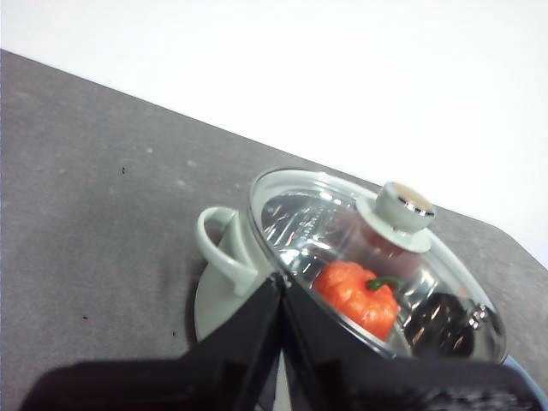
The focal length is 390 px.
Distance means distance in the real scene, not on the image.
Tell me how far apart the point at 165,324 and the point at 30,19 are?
0.59 metres

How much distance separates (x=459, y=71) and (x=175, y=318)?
80.7 centimetres

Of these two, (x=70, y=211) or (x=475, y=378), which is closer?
(x=475, y=378)

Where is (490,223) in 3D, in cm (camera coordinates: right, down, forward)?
(61.8, 5.3, 115.1)

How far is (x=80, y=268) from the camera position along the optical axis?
1.151 feet

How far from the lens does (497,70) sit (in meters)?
0.88

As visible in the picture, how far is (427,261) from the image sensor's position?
0.40m

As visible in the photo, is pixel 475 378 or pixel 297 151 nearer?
pixel 475 378

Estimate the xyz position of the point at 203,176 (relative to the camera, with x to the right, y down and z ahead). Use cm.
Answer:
(-11.8, -4.5, 59.5)

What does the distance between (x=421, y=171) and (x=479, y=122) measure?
0.17m

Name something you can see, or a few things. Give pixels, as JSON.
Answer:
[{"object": "lid", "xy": [368, 257]}]

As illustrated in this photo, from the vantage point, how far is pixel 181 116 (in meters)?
0.75

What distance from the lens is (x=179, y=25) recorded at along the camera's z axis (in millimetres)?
690

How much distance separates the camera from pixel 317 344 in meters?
0.08

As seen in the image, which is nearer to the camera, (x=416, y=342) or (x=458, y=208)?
(x=416, y=342)

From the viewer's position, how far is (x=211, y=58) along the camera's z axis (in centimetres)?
73.4

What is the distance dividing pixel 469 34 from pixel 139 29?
65.5 centimetres

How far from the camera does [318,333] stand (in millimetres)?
88
